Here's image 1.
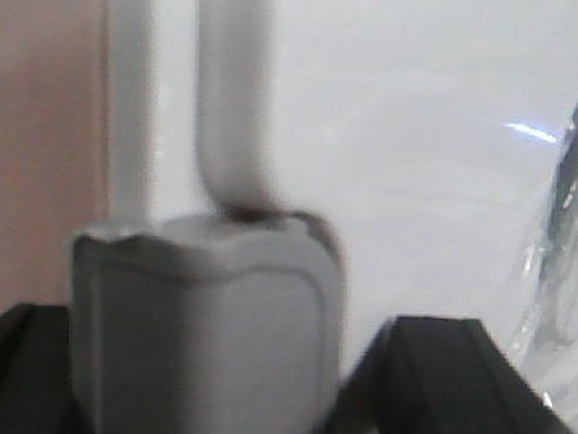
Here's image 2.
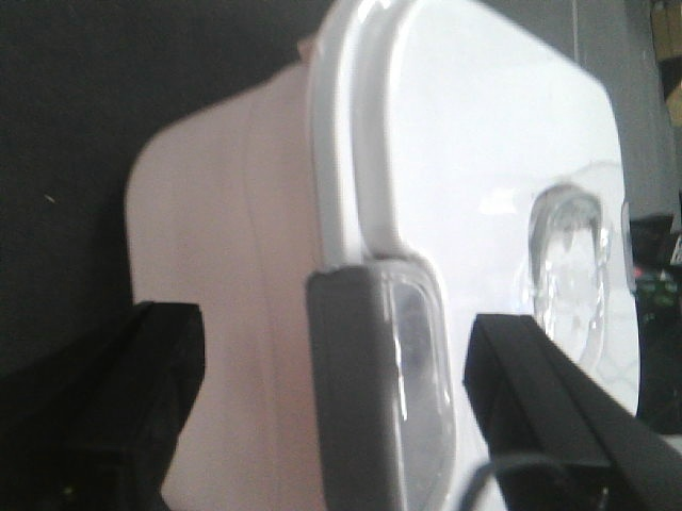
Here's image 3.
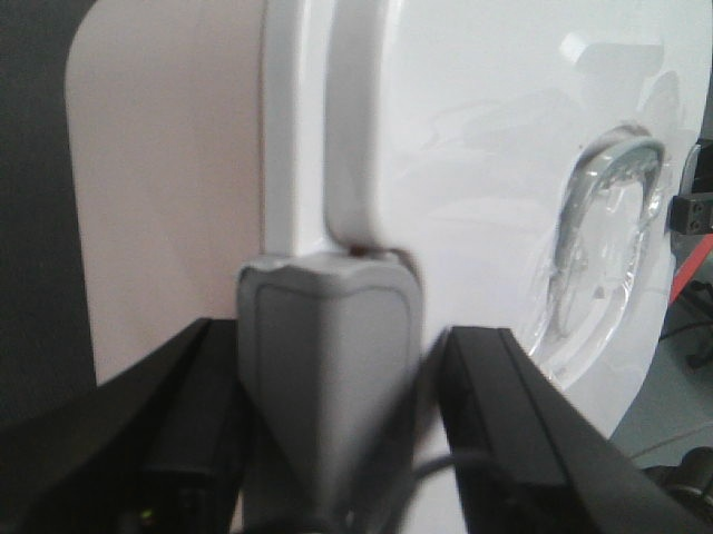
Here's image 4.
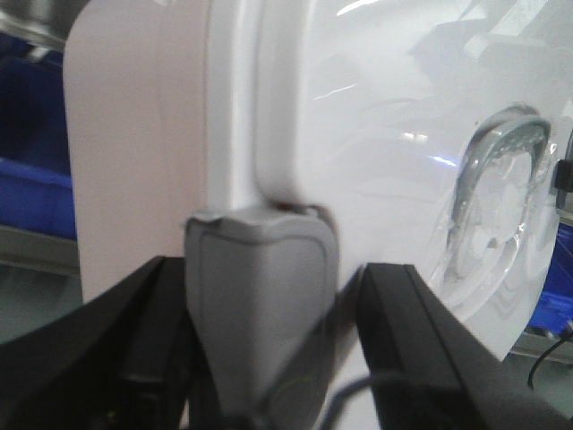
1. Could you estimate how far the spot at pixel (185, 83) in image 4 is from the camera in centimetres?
9.5 cm
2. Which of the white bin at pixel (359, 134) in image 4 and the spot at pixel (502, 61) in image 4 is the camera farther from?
the spot at pixel (502, 61) in image 4
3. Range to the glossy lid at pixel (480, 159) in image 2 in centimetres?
17.0 cm
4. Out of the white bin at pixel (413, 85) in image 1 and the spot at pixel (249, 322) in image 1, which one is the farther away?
the white bin at pixel (413, 85) in image 1
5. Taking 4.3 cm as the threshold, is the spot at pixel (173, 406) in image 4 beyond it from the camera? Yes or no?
yes
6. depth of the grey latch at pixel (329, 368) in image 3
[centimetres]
8.6 cm
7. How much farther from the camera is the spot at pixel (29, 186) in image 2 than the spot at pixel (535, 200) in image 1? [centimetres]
5.9 cm
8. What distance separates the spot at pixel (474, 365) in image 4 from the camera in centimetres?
7.1 cm
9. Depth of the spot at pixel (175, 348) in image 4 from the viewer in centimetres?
8.1 cm
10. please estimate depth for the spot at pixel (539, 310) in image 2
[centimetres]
19.2 cm
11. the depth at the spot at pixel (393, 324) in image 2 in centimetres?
12.7 cm
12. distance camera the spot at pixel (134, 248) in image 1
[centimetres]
8.4 cm
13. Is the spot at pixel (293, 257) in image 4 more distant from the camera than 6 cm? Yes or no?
yes
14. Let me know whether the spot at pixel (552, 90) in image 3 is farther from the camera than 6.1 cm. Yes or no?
yes
